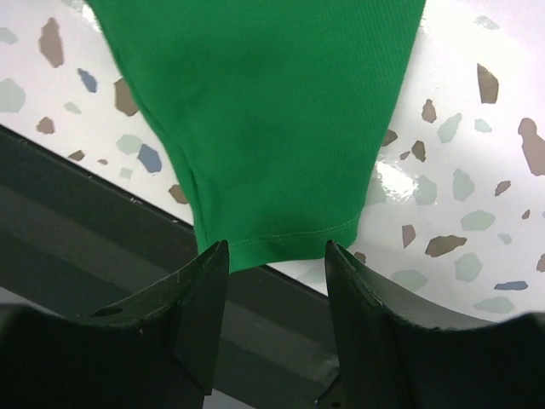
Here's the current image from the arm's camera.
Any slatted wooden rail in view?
no
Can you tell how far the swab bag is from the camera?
can't see any swab bag
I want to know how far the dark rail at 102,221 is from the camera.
roughly 19.4 centimeters
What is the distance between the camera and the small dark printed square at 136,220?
not in this picture
